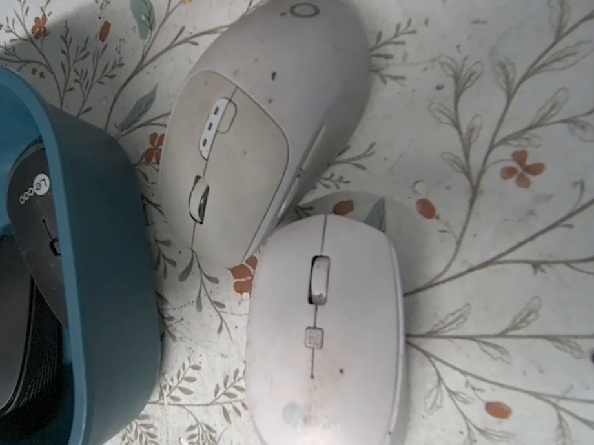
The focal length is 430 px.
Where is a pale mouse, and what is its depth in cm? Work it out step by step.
Pixel: (325, 339)
Edges: (247, 359), (403, 350)
Apparent size = √((403 - 247)² + (359 - 350)²) = 156 px
Physical size ≈ 5.6 cm
Distance from the camera = focal length × physical size / apparent size = 430 × 5.6 / 156 = 15.4 cm
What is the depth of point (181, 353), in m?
0.209
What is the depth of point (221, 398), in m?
0.200
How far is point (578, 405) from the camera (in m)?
0.145
